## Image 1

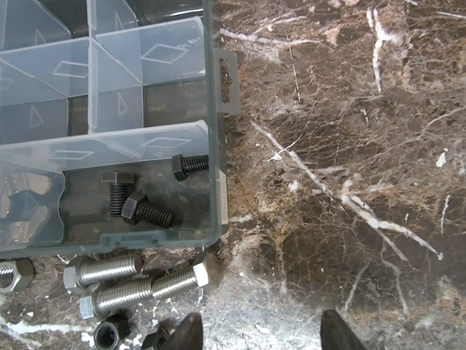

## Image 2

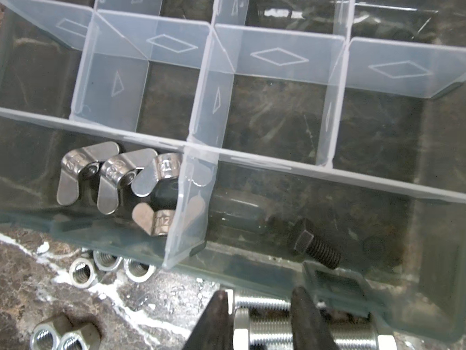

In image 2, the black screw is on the right.
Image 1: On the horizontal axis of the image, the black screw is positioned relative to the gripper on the left.
